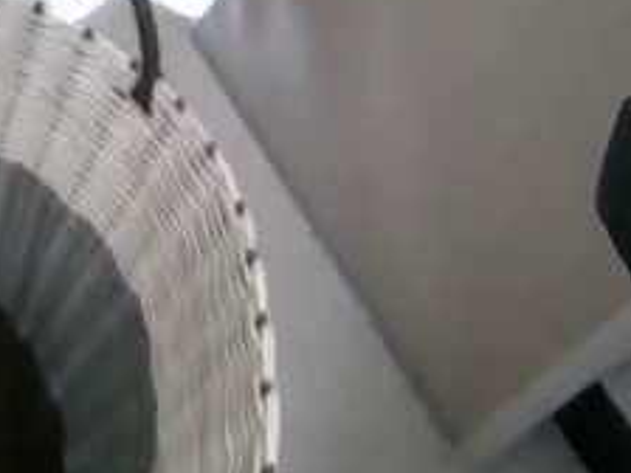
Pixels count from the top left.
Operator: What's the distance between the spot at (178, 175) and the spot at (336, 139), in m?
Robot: The straight-line distance between the spot at (178, 175) and the spot at (336, 139) is 0.726 m.
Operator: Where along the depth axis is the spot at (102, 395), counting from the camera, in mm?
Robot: The distance from the camera to the spot at (102, 395) is 702 mm.
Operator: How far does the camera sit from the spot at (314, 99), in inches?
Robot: The z-distance from the camera to the spot at (314, 99) is 53.1 in.
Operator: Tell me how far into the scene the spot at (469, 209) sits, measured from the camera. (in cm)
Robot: From the viewpoint of this photo, the spot at (469, 209) is 118.3 cm away.
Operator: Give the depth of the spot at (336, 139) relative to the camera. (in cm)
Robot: The distance between the lens and the spot at (336, 139) is 132.2 cm.
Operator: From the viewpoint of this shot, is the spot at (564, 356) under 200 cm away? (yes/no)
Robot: Yes.
